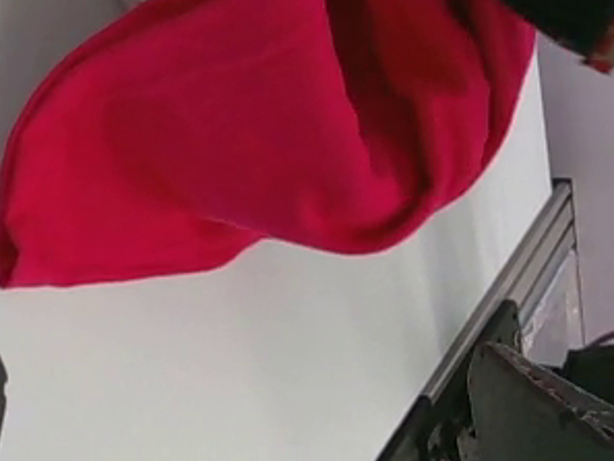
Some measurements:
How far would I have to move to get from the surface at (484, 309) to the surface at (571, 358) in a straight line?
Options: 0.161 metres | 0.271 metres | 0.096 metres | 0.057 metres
0.096 metres

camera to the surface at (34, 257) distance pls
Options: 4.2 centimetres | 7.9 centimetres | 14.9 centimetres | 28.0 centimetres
28.0 centimetres

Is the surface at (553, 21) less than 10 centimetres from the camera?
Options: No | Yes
No

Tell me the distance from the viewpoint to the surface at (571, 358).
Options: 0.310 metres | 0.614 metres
0.614 metres

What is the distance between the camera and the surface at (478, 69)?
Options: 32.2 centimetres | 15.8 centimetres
32.2 centimetres

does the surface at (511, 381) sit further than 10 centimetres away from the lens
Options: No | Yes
Yes

